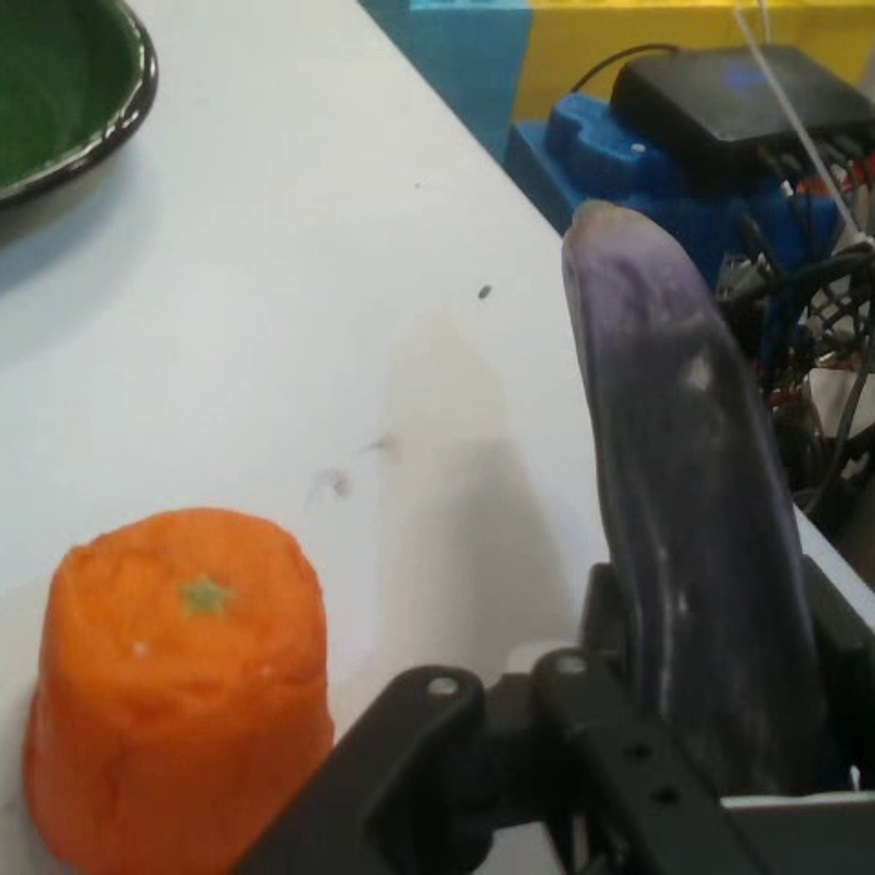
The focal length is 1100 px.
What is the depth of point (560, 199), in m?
0.96
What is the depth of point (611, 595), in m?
0.17
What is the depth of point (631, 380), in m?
0.18
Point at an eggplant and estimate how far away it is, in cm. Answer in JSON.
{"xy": [693, 549], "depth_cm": 16.4}
